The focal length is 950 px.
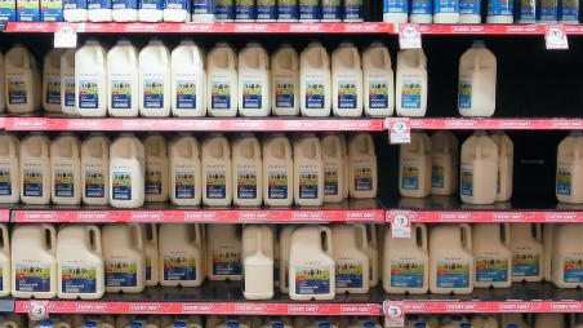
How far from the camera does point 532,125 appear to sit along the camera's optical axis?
3246 mm

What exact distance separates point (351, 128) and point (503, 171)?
2.32 feet

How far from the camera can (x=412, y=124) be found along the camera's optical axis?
3255 mm

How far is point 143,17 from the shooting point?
3.30 m

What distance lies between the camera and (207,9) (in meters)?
3.36

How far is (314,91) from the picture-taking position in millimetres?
3407

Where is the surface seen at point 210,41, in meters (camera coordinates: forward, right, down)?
(3.83, -0.32, -0.49)

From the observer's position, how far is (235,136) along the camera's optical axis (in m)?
3.60

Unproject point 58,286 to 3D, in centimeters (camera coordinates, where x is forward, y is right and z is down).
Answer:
(344, -85, 44)

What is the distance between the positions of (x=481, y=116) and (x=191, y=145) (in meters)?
1.07

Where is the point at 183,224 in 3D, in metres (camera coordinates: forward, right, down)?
(3.60, -0.41, 0.23)

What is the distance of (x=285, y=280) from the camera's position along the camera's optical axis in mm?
3556

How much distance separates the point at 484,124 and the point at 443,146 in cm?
45

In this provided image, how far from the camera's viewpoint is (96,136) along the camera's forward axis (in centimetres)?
351

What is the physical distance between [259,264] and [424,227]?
25.7 inches

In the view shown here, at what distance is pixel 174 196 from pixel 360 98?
77cm

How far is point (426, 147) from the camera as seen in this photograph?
12.1ft

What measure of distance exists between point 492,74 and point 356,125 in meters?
0.59
